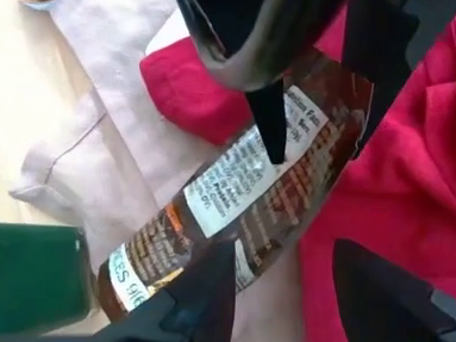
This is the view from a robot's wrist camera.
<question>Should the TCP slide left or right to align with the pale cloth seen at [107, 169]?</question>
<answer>It's left for the pale cloth seen at [107, 169].</answer>
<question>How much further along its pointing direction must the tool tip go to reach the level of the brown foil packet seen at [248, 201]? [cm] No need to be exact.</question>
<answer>2cm.</answer>
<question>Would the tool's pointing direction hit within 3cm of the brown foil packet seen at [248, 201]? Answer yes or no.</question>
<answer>yes</answer>
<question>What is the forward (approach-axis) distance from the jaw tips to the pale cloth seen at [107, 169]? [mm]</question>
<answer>The pale cloth seen at [107, 169]: 78mm.</answer>
